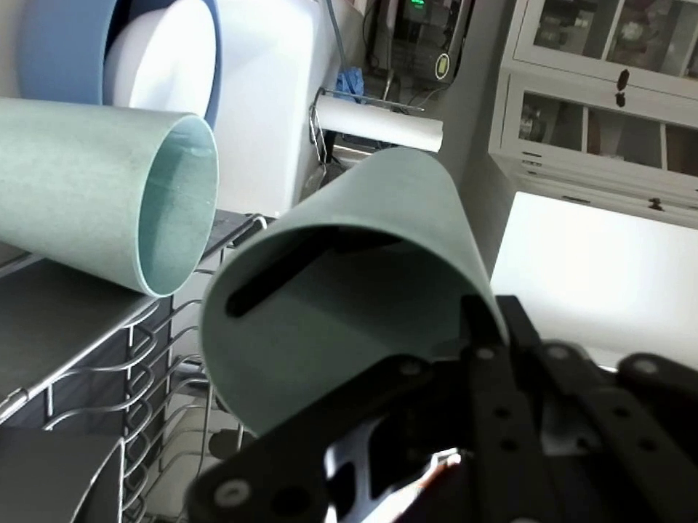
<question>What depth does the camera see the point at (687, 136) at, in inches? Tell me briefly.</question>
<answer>The camera sees the point at (687, 136) at a depth of 60.8 in.</answer>
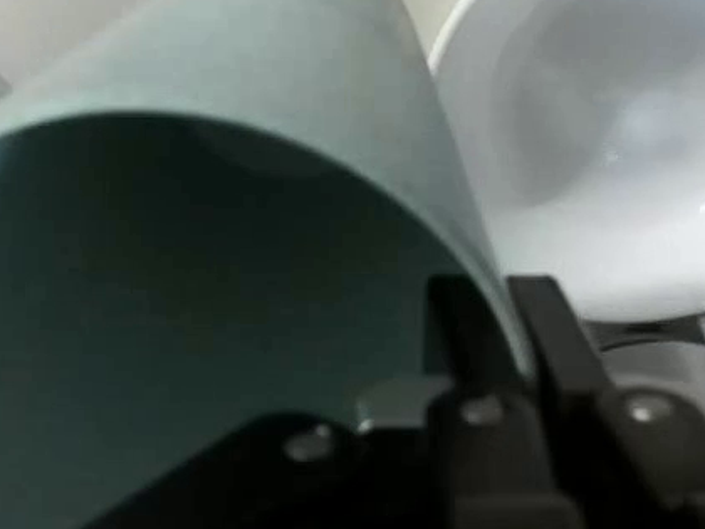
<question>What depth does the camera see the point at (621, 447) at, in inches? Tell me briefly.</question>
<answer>The camera sees the point at (621, 447) at a depth of 4.9 in.</answer>
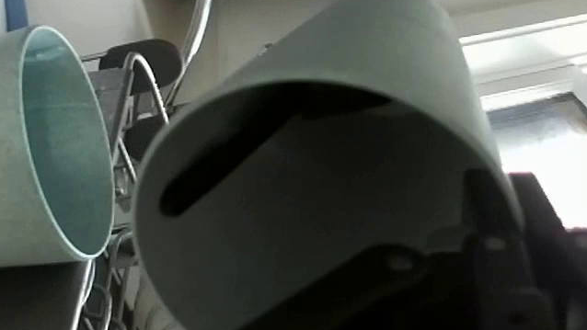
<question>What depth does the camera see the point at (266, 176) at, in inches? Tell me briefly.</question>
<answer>The camera sees the point at (266, 176) at a depth of 8.2 in.</answer>
